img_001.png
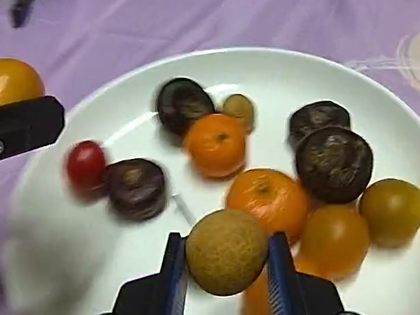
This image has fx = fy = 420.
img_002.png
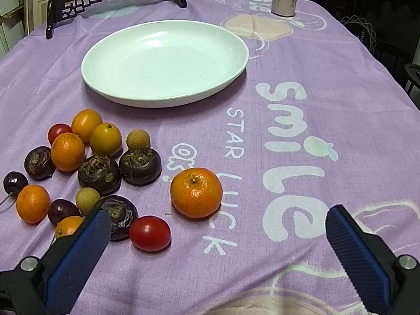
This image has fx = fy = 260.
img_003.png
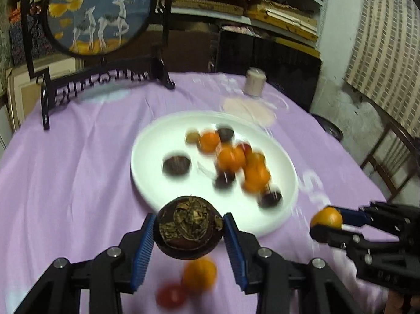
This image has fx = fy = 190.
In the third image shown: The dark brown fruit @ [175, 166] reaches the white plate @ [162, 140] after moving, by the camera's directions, 27 millimetres left, 45 millimetres up and 53 millimetres forward.
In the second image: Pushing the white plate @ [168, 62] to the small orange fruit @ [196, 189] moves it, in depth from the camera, closer
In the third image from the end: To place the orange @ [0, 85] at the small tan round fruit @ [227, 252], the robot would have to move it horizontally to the right in the image.
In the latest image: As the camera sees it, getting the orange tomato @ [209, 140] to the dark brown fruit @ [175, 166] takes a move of 51 millimetres left, 42 millimetres down and 36 millimetres back.
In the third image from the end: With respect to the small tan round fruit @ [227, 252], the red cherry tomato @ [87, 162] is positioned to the left in the frame.
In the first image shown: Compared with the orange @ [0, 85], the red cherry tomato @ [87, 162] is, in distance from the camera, farther.
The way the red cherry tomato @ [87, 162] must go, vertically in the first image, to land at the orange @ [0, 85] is up.
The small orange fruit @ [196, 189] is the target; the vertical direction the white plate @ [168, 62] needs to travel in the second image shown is down.
